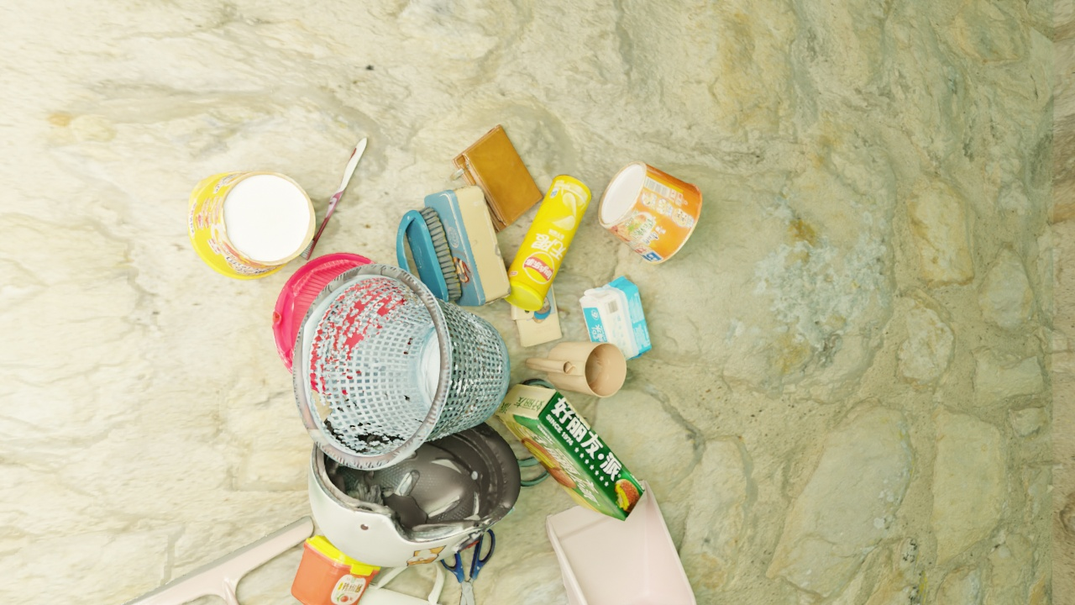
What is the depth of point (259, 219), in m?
0.87
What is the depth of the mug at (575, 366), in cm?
119.6
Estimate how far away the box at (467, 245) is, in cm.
109.7
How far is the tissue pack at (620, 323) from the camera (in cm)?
126.9
